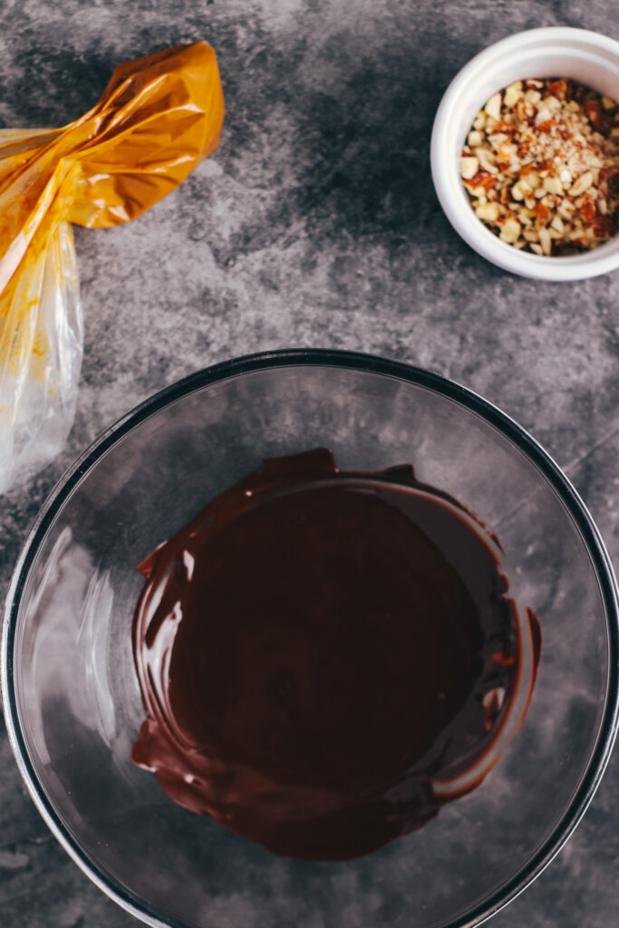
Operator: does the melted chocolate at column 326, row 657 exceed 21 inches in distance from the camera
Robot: no
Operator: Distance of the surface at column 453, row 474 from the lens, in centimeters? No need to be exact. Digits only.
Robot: 35
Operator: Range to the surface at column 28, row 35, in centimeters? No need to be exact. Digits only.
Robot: 40
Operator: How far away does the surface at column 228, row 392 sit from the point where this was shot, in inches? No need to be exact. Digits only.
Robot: 14
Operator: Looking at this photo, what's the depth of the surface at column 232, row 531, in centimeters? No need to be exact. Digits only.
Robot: 36
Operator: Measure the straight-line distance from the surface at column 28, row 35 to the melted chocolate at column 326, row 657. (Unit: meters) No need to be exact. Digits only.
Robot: 0.26
